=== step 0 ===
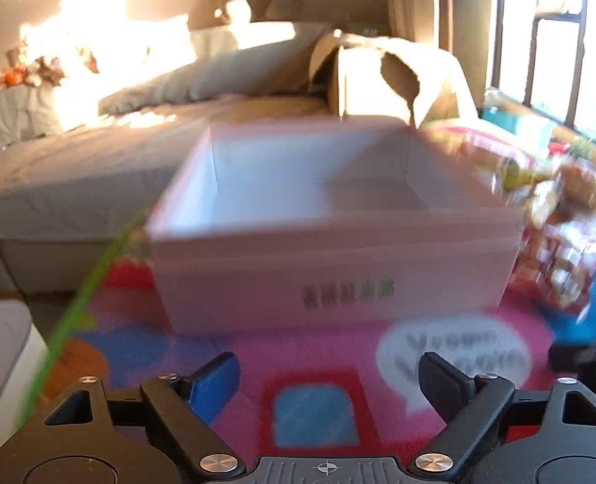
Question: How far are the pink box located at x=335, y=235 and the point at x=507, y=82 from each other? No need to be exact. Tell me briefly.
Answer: About 393 cm, straight-line.

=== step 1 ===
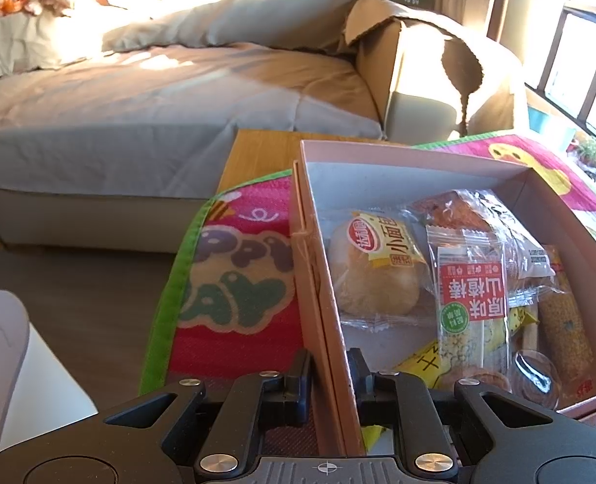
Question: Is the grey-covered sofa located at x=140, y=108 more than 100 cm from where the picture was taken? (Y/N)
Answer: N

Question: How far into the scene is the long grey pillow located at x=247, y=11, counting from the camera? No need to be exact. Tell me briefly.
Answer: Its depth is about 100 cm.

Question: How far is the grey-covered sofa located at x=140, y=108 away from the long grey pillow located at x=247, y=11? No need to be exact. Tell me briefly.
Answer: Straight line: 60 cm.

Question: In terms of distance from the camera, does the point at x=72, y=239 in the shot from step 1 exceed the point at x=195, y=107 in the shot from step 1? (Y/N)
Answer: Y

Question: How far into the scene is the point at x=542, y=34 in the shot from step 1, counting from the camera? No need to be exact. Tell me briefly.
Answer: 244 cm.

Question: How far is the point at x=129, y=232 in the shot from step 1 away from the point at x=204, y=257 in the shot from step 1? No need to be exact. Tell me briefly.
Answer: Straight line: 67 cm.

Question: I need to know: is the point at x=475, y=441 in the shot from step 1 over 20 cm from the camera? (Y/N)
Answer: N

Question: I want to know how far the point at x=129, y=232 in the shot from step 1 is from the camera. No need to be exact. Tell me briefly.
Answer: Its depth is about 80 cm.

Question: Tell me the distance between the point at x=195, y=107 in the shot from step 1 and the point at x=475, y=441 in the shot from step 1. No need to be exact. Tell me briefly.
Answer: That's roughly 71 cm.

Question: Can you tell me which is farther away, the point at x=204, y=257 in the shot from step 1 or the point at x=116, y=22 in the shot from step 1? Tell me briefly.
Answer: The point at x=116, y=22 in the shot from step 1 is more distant.

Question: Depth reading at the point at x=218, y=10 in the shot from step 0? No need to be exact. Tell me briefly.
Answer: About 121 cm from the camera.

